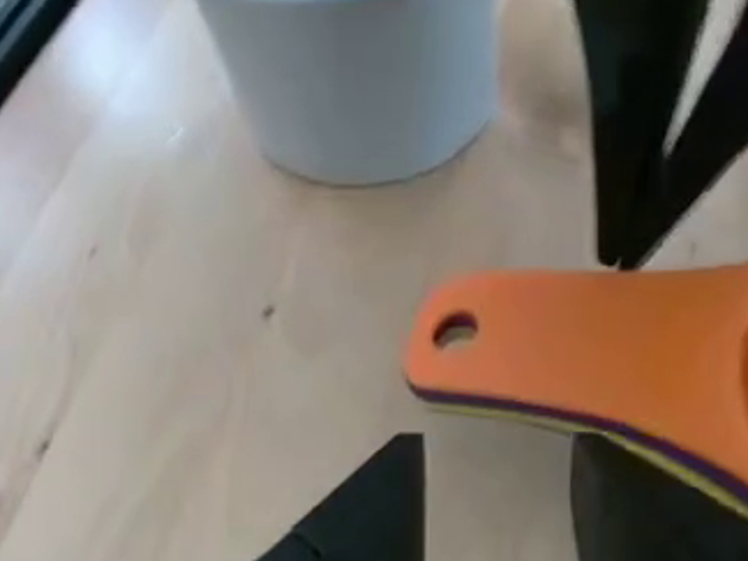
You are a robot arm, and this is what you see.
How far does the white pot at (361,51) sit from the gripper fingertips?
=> 140 millimeters.
